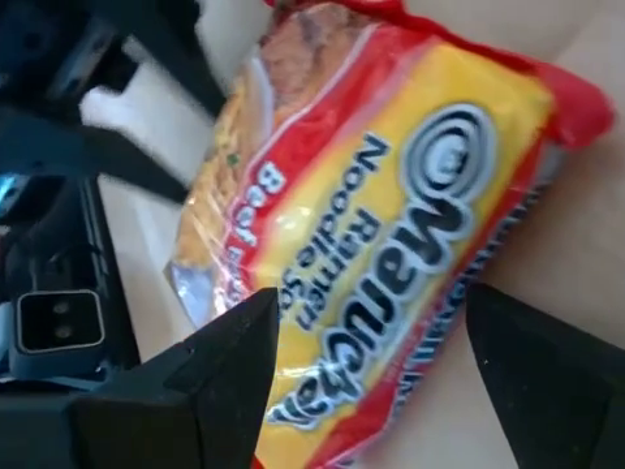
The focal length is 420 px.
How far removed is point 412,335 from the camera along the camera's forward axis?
3.72 inches

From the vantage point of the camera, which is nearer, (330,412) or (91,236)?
(330,412)

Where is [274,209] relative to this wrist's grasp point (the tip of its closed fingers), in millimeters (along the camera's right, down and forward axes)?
(-27, -26, 7)

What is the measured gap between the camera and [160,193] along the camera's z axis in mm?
175

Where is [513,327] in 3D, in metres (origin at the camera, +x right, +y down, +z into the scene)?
(0.040, 0.018, 0.080)

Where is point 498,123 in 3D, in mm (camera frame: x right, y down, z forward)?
(37, -22, 80)

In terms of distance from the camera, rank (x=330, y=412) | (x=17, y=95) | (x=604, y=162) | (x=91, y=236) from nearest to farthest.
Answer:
(x=604, y=162) → (x=330, y=412) → (x=17, y=95) → (x=91, y=236)

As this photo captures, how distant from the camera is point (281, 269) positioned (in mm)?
113

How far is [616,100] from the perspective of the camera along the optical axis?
0.275 feet

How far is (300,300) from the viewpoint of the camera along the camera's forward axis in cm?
10.9

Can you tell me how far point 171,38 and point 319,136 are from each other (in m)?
0.084

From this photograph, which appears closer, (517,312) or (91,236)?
(517,312)

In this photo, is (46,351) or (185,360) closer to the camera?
(185,360)

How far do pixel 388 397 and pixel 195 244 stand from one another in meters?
0.079

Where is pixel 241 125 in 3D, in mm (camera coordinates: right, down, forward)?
(-21, -33, 127)

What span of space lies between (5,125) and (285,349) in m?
0.145

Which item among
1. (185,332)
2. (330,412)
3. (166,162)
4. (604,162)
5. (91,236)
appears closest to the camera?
(604,162)

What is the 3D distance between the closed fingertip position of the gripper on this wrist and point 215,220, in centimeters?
5.9

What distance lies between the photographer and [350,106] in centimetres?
10.2

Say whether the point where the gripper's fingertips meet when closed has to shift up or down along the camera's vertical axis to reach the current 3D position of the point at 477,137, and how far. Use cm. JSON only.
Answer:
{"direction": "up", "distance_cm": 3.8}

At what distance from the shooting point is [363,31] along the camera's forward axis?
0.335 ft

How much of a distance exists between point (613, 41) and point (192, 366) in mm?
105

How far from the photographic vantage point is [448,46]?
8.8 centimetres

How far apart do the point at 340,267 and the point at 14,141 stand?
142 mm

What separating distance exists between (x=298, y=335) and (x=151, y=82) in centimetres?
23.5

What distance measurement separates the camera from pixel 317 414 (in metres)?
0.107

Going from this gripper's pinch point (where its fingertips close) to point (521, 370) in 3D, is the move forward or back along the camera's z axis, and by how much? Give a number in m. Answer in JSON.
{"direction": "back", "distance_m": 0.030}
